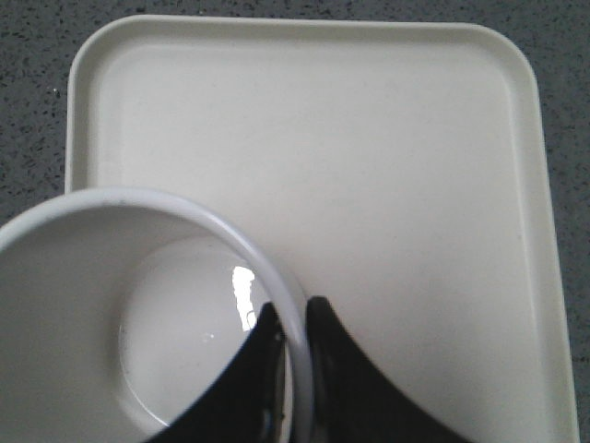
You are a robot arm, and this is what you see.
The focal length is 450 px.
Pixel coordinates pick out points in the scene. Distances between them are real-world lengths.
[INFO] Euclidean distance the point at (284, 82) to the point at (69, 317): 14.1 centimeters
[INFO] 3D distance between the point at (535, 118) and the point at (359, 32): 9.6 centimeters
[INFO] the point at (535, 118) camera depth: 22.6 centimeters
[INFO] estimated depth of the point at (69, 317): 14.9 centimeters
